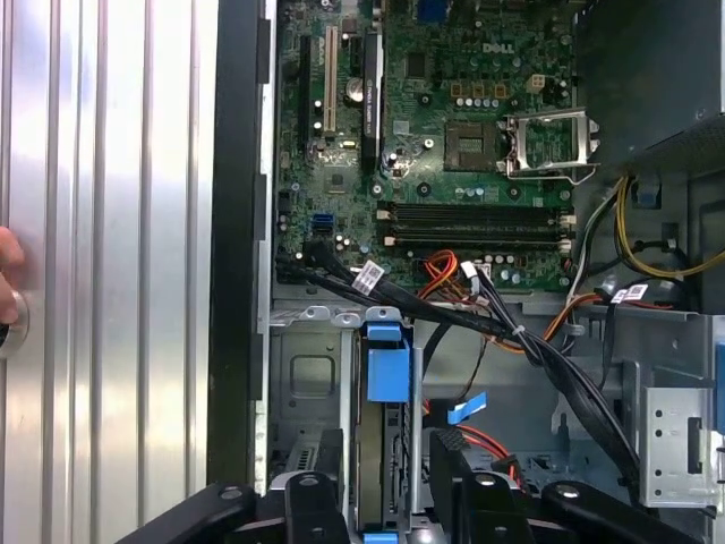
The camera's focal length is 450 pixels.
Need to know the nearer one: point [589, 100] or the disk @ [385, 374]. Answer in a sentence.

Between point [589, 100] and the disk @ [385, 374], the one more in the foreground is the disk @ [385, 374].

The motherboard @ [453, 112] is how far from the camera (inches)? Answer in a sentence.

In this image, the depth of the motherboard @ [453, 112] is roughly 14.7 inches.

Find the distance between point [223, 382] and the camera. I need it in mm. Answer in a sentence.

The estimated depth of point [223, 382] from the camera is 208 millimeters.

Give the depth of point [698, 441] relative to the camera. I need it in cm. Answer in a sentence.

Seen from the camera, point [698, 441] lies at a depth of 22.7 centimeters.

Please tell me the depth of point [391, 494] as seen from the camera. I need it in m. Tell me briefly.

Point [391, 494] has a depth from the camera of 0.229 meters.

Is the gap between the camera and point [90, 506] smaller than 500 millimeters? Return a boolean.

True

